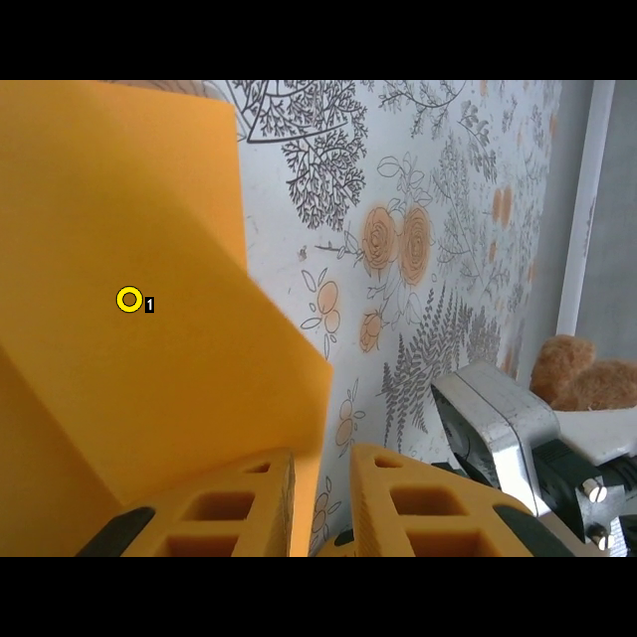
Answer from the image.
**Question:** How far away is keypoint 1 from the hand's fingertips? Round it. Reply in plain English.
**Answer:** Something like 6 centimetres.

